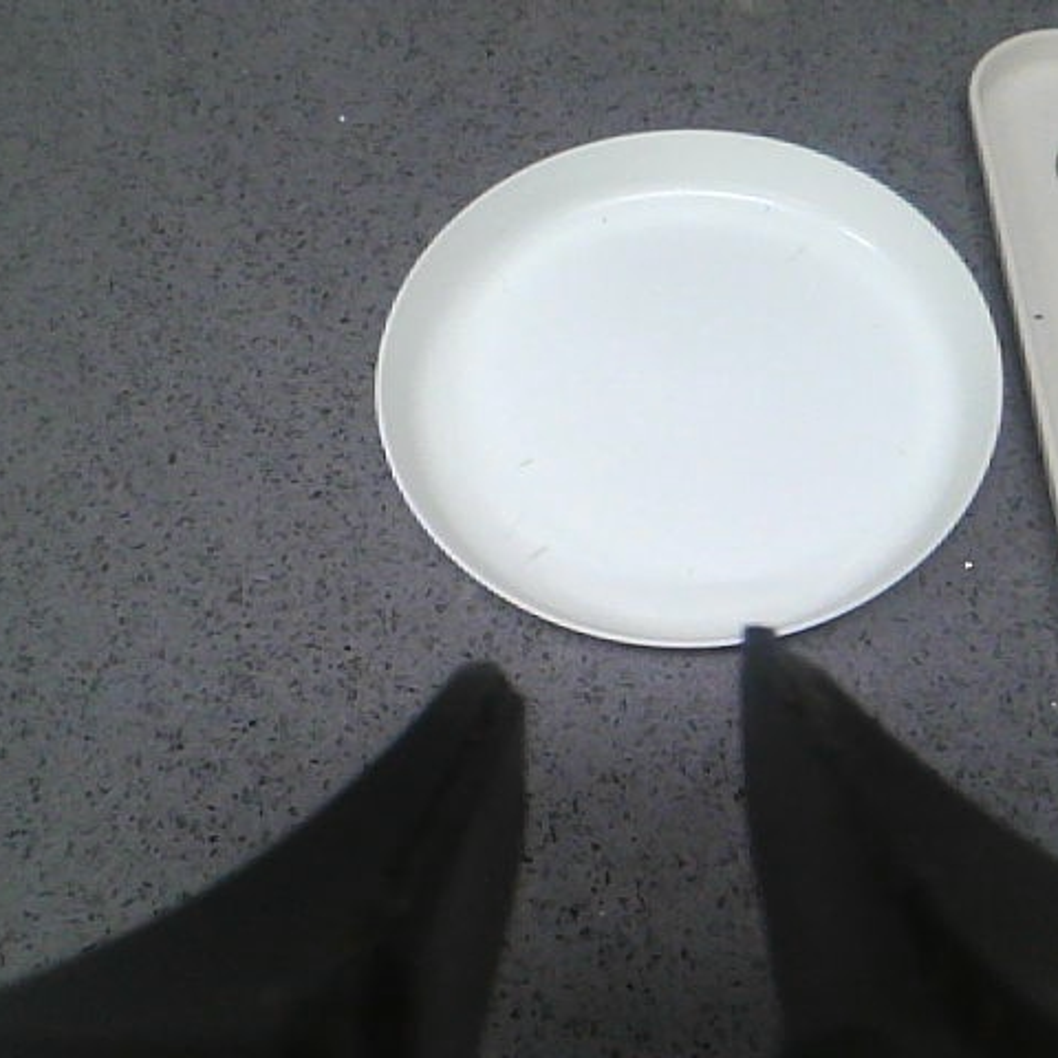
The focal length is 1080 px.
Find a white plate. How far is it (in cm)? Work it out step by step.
Location: (686, 373)
Edge pixels: (378, 387), (999, 387)
Apparent span = 999 - 378 = 621 px
True span: about 18.3 cm
Distance = focal length * true span / apparent span = 1080 * 18.3 / 621 = 31.8 cm
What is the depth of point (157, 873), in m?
0.278
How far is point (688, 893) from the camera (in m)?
0.269
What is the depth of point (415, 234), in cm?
38.1
